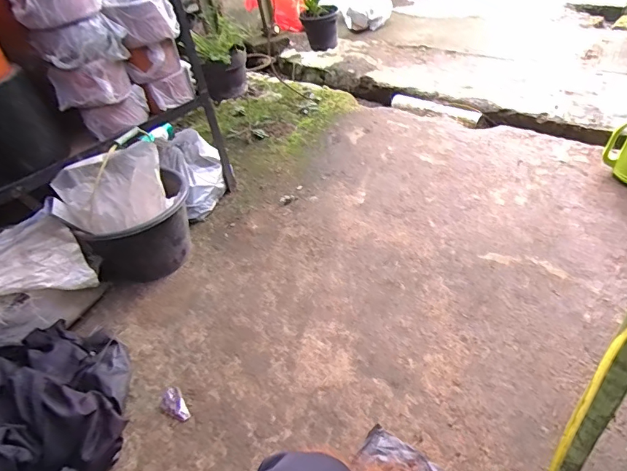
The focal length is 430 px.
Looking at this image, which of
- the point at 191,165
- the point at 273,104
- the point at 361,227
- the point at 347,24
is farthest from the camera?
the point at 347,24

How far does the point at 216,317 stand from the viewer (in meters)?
1.029

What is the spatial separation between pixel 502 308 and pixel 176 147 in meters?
1.024

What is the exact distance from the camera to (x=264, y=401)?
2.807ft

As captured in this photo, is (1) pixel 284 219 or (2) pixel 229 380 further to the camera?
(1) pixel 284 219

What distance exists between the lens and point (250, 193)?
54.34 inches

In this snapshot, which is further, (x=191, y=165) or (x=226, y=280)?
(x=191, y=165)

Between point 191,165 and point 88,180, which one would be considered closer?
point 88,180

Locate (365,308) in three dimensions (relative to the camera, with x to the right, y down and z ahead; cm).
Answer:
(12.1, 17.0, 98.7)

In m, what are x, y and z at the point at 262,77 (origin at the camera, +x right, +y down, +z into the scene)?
(-0.254, -0.803, 2.230)

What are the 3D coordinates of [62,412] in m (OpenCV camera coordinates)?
(-0.428, 0.304, 0.787)

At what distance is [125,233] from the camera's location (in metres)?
1.026

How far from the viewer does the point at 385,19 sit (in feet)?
8.590

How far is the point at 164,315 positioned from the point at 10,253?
1.087 feet

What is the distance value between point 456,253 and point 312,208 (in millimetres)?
441

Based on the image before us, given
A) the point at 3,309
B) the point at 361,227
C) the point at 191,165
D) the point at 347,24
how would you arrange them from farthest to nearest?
the point at 347,24, the point at 191,165, the point at 361,227, the point at 3,309

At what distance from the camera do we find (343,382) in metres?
0.865

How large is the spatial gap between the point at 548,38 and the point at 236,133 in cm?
164.9

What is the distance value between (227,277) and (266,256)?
114mm

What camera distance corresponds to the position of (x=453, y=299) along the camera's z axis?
3.192 ft

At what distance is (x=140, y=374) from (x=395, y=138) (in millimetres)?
1107

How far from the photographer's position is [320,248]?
1169 mm

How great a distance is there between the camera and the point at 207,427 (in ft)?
2.752
